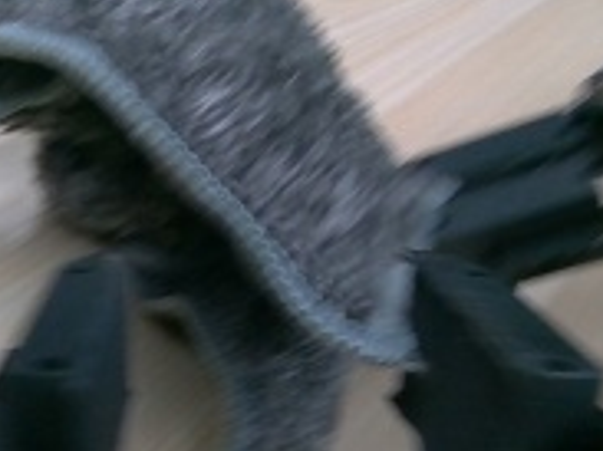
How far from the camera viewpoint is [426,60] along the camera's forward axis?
0.30 metres

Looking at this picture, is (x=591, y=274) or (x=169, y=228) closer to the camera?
(x=169, y=228)

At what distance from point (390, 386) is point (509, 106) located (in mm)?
149

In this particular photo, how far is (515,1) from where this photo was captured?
0.35 metres

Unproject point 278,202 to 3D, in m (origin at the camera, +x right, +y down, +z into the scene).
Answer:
(-0.004, -0.004, 0.121)

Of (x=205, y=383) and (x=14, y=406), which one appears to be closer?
(x=14, y=406)

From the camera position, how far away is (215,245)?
145 mm

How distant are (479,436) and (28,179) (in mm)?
153

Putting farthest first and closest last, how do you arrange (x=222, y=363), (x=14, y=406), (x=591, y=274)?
(x=591, y=274) → (x=222, y=363) → (x=14, y=406)

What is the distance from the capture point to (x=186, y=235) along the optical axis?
148 millimetres

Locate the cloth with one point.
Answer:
(219,126)

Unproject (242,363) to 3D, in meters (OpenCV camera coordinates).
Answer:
(-0.011, 0.026, 0.133)

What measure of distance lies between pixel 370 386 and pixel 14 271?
94 millimetres

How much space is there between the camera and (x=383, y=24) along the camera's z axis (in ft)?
1.00

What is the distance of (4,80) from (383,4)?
209mm

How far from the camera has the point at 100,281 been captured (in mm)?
86

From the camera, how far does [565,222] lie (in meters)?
0.14

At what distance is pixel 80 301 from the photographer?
82 millimetres
